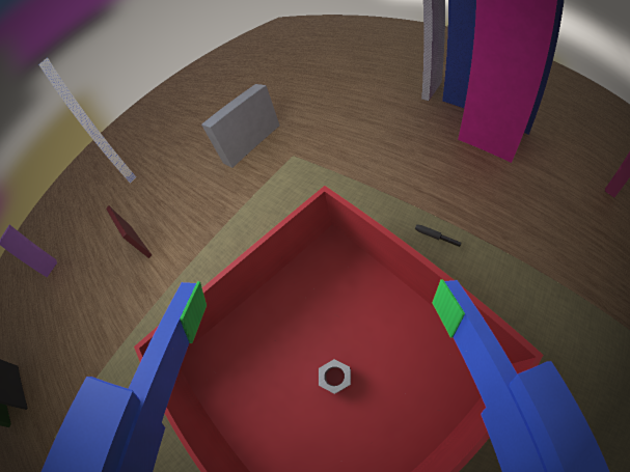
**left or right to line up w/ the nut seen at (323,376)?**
right

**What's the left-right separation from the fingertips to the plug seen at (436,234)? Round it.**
right by 17 centimeters

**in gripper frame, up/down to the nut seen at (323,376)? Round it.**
down by 17 centimeters

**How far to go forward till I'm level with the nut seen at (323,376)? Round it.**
7 centimeters

